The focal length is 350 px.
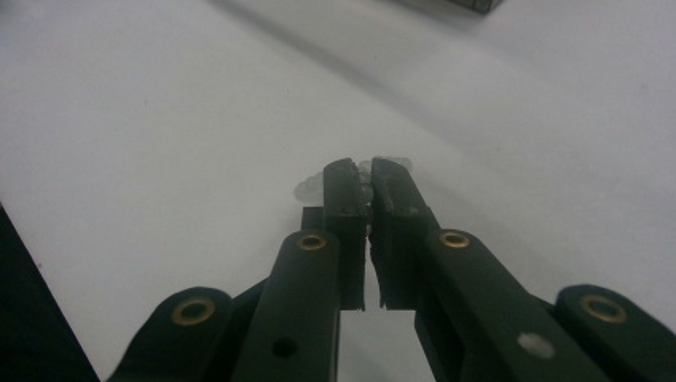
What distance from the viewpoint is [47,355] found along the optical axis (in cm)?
14.0

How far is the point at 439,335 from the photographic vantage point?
0.226 feet

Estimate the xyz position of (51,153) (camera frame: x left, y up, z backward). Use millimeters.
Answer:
(163, 21, -196)

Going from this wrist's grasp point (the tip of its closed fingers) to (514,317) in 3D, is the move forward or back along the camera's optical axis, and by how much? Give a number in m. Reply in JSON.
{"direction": "back", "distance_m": 0.059}

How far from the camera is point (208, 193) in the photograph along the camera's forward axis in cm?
17.2

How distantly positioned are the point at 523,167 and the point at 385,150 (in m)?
0.064

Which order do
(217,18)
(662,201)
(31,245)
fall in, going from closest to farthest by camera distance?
(662,201)
(31,245)
(217,18)

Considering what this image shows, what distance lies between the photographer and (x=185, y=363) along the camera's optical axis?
48mm

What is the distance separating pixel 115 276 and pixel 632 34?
29.5 centimetres

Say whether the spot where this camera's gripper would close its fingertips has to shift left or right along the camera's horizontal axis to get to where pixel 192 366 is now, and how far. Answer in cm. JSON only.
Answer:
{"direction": "left", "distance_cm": 2.9}

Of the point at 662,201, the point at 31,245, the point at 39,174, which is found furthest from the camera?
the point at 39,174

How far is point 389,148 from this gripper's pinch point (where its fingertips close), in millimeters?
68

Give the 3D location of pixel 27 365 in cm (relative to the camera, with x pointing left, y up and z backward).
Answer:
(12.5, -7.0, -13.9)

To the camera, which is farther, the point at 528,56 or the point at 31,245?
the point at 528,56

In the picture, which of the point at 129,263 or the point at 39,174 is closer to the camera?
the point at 129,263

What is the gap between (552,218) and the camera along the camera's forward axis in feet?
0.480

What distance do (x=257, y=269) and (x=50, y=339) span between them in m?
0.090

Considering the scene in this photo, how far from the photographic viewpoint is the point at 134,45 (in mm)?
236

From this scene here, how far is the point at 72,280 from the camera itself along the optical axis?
15.7 cm

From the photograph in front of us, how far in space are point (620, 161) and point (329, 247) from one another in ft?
0.510

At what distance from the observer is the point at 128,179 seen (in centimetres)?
18.2

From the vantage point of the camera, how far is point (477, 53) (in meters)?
0.197

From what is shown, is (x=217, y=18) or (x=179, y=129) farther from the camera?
(x=217, y=18)

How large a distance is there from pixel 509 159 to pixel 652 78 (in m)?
0.091

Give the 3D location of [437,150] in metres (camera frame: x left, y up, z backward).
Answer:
(-0.049, 0.020, -0.169)

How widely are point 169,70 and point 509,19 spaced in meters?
0.212

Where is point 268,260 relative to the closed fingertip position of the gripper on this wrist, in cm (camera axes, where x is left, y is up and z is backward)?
(3.9, -2.4, -3.9)
